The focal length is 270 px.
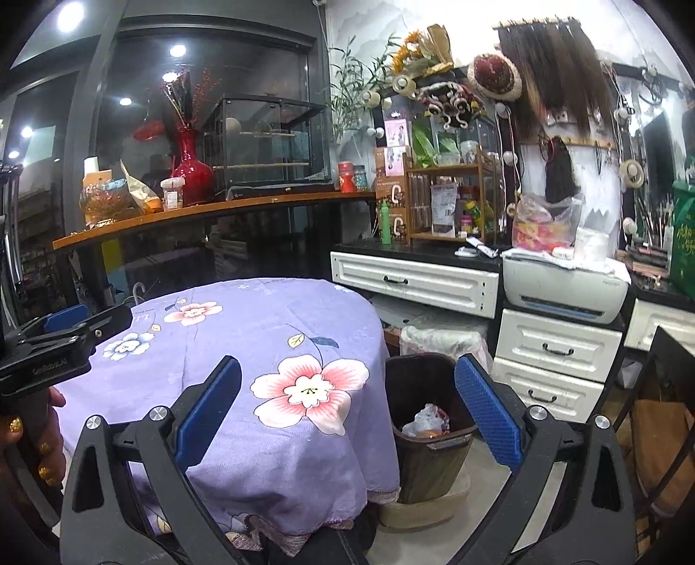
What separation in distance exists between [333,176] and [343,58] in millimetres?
835

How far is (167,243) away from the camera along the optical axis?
1701mm

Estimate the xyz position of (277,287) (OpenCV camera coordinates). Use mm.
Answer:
(-208, 20, 763)

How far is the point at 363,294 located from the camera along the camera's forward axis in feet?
4.57

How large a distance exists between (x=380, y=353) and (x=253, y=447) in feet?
0.82

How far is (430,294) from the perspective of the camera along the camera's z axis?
0.93 meters

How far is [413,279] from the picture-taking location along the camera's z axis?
968 millimetres

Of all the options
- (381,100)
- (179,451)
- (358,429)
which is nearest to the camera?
(179,451)

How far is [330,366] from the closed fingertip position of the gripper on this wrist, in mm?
262

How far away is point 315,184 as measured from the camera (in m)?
1.27

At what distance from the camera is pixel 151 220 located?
28.17 inches

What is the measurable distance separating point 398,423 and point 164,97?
68.60 inches

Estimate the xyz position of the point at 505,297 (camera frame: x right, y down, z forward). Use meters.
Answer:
(0.495, 0.054, 0.735)

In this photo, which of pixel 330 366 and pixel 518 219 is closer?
pixel 330 366

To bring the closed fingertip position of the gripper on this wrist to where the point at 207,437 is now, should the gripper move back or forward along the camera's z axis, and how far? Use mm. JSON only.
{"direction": "back", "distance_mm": 56}

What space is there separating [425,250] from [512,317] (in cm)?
42.5

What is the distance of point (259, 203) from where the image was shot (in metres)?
1.00

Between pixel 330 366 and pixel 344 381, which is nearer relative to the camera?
pixel 344 381

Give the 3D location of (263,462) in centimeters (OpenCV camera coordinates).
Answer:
(-8.5, 18.2, 21.3)

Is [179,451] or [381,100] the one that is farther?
[381,100]

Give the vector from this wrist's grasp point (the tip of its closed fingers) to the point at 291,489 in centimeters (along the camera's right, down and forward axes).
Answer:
(-6.0, 17.8, 8.0)

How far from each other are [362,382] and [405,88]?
135.1 cm

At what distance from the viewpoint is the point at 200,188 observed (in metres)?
1.04

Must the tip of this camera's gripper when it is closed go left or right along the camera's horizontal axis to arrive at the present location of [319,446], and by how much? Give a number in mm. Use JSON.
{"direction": "left", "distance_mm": 32}

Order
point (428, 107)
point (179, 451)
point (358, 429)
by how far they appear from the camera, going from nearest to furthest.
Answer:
point (179, 451) < point (358, 429) < point (428, 107)

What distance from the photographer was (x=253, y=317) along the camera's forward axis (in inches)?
22.11

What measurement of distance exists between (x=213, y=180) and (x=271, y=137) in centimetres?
52.5
